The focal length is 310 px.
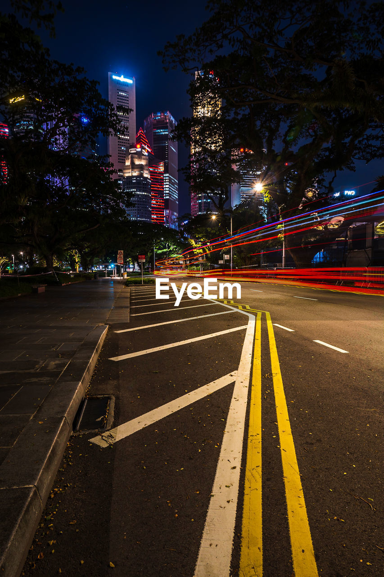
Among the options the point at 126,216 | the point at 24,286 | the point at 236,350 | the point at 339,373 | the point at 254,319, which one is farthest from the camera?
the point at 126,216

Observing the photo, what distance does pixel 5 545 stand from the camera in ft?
5.72

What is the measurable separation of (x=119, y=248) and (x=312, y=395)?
223ft

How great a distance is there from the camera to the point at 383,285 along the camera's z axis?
65.0 ft

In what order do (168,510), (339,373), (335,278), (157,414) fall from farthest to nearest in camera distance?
(335,278) → (339,373) → (157,414) → (168,510)

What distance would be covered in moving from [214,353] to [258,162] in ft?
99.8

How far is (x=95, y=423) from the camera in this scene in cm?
354

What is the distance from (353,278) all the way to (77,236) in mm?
27022

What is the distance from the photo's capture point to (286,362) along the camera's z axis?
551 centimetres

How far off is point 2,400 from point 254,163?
3660 cm

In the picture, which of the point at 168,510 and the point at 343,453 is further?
the point at 343,453

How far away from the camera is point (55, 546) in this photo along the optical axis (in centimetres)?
196

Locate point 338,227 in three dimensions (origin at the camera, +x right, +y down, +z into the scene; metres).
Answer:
(18.75, -7.79, 39.12)

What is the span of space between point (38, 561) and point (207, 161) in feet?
130

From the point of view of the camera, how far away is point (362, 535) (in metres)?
2.00

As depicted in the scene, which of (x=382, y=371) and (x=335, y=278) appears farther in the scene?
(x=335, y=278)

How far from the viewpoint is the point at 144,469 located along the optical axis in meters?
2.69

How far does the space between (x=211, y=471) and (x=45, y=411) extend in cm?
198

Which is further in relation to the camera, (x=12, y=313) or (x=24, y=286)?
(x=24, y=286)

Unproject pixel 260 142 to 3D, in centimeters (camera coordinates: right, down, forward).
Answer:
(628, -1336, 2811)

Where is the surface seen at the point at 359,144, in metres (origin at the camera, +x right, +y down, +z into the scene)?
(15.22, -13.15, 27.92)

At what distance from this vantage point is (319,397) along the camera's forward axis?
4062 millimetres

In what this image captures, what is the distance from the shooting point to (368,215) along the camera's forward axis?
3269cm
